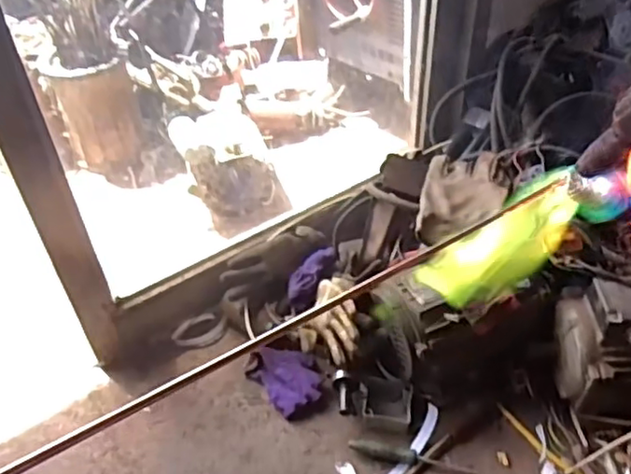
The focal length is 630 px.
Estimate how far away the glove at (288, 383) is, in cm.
104.4
